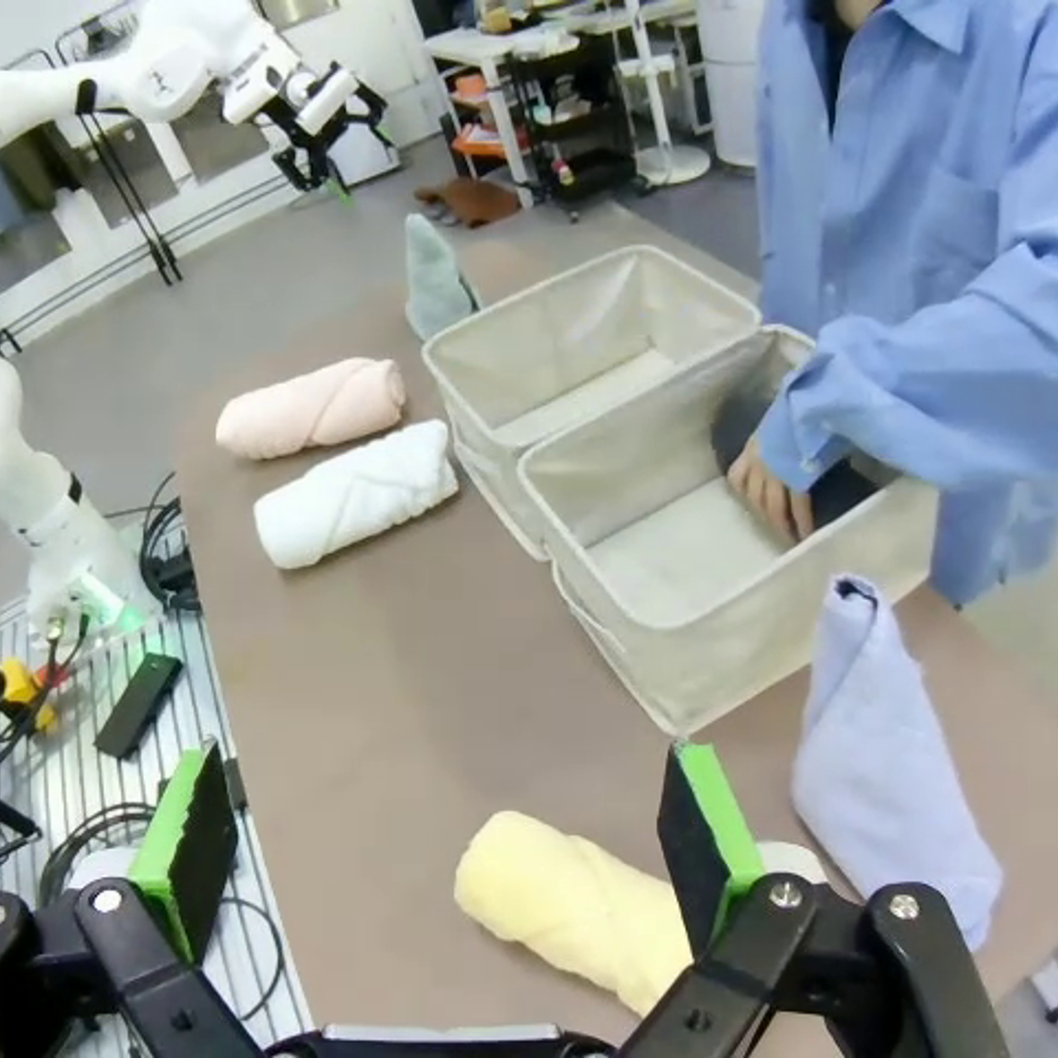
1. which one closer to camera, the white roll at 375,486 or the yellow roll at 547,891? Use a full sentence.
In the depth comparison of the white roll at 375,486 and the yellow roll at 547,891, the closer one is the yellow roll.
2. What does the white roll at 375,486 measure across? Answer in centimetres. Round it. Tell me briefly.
The white roll at 375,486 measures 9 centimetres across.
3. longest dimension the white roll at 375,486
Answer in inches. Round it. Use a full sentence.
The longest visible dimension of the white roll at 375,486 is 8 inches.
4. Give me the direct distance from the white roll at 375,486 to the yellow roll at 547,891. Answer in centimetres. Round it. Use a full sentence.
The white roll at 375,486 and the yellow roll at 547,891 are 45 centimetres apart.
